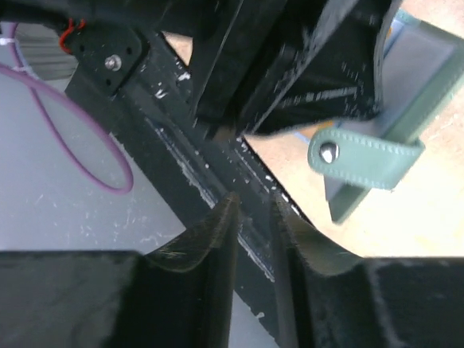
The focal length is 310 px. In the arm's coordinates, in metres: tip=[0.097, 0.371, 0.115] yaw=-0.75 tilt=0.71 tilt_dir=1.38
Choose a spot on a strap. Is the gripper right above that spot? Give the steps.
Strap: pixel (364, 161)
Where the gripper would land: (309, 150)
Error right in the picture: about 0.048 m
Error up in the picture: about 0.023 m (measured in the arm's xy plane; from this camera angle, the point appears below the landing spot)
Picture right, in the arm's axes = (cos(yaw), sin(yaw)) = (cos(-0.75), sin(-0.75)) = (0.732, -0.682)
Picture up, in the arm's axes = (-sin(yaw), cos(yaw)) = (0.682, 0.732)
Move = error right * picture right + error up * picture up = 0.048 * (0.732, -0.682) + 0.023 * (0.682, 0.732) = (0.051, -0.016) m
Goal = tip + move = (0.097, 0.371) + (0.051, -0.016) = (0.148, 0.355) m
Distance to move = sqrt(0.051^2 + (-0.016)^2) = 0.053 m
Lined up (within 0.02 m)? 0.053 >= 0.02, so no
